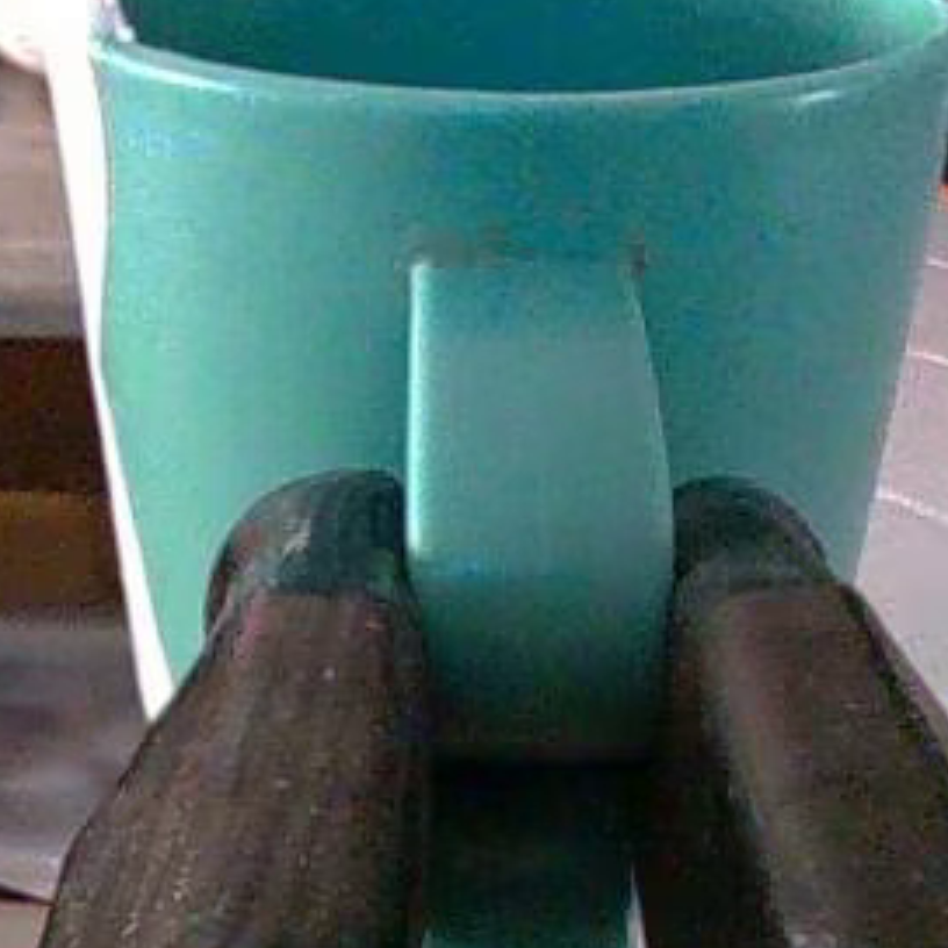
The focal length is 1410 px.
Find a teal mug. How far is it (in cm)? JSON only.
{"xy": [528, 221], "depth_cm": 9.5}
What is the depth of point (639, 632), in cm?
7.9
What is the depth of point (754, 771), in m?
0.066
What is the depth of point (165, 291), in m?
0.111
